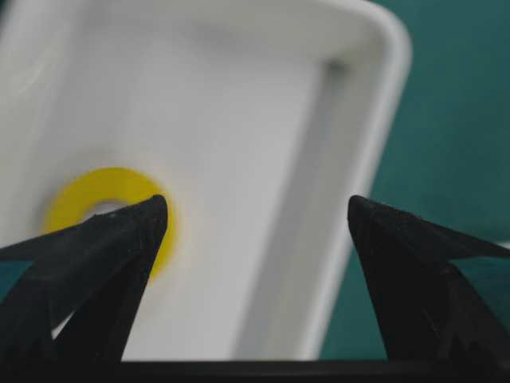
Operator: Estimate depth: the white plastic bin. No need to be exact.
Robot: Around 319 mm.
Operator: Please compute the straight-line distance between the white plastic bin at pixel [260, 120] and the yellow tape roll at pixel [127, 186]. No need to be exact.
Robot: Around 92 mm.
